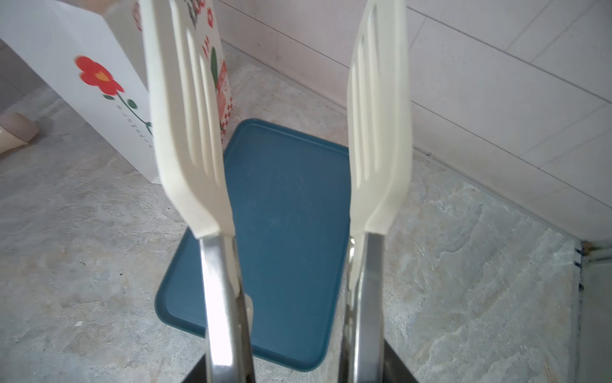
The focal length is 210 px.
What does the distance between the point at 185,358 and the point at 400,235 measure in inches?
15.67

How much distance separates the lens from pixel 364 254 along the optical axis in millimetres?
65

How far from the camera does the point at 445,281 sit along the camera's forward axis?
0.382 metres

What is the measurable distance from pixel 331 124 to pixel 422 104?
182mm

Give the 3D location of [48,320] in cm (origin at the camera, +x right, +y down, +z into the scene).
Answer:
(-36.2, 15.5, 31.4)

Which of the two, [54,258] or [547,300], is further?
[547,300]

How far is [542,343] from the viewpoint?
359mm

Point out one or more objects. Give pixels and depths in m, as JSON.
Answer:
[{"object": "flat dark-blue tray", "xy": [287, 215], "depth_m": 0.390}]

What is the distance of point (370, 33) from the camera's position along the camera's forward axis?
0.076 m

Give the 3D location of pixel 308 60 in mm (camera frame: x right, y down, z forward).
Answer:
(30, -311, 488)

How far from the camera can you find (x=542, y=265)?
0.408 m

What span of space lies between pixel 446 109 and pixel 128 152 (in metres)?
0.562

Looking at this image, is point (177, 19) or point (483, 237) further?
point (483, 237)

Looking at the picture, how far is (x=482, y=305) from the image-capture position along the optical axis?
373 mm

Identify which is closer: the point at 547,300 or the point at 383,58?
the point at 383,58

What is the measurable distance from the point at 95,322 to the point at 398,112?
0.453 metres

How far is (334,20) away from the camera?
0.402 meters

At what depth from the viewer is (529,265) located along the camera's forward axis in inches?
15.98
